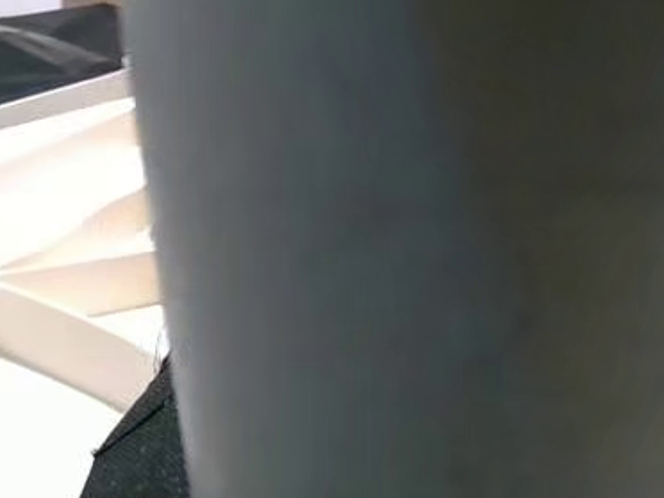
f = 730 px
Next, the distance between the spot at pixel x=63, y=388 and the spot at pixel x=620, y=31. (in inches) Best guess: 12.4 in.
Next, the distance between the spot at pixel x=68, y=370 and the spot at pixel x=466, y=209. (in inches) Best guess: 11.9 in.
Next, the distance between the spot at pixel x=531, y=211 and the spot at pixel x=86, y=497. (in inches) Best guess: 2.0 in.
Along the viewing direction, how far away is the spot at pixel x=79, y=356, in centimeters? Approximately 31.4 cm.
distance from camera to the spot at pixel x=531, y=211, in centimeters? 4.0 cm.
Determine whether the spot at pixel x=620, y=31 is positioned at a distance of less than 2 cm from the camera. No.
